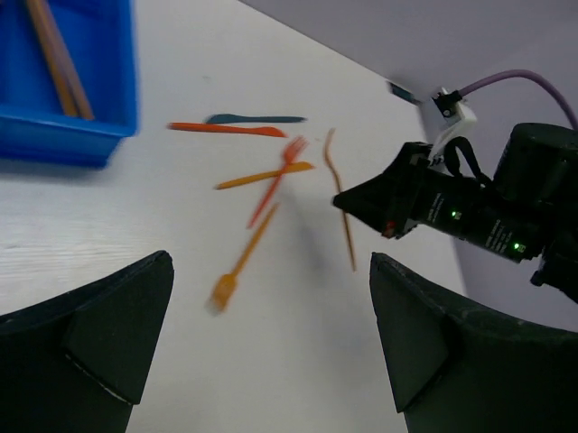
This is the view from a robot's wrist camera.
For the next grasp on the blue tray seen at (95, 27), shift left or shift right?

left

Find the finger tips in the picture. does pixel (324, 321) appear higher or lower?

lower

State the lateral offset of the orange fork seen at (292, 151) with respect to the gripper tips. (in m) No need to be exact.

right: 0.02 m

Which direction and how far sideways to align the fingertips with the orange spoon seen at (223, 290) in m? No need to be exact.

left: 0.06 m

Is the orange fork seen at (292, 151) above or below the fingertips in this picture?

above

